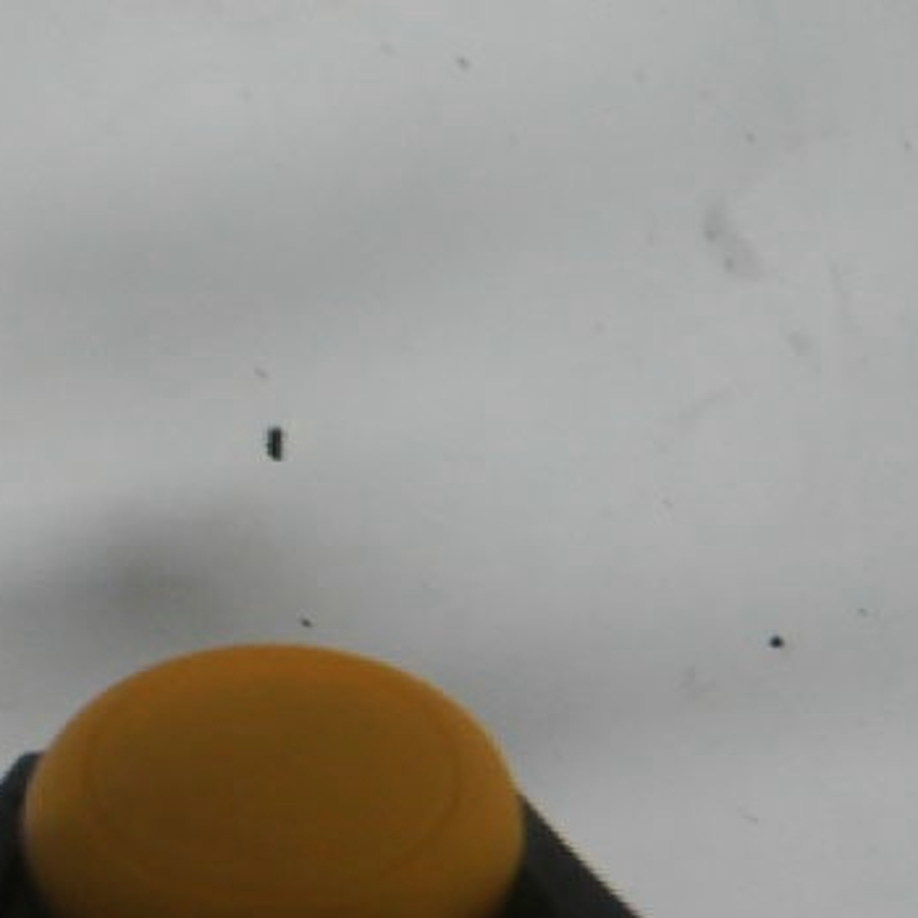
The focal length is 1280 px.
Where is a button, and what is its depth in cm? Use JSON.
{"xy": [271, 827], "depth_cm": 9.4}
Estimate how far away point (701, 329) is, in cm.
24.8
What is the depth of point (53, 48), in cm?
23.1
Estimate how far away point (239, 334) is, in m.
0.242
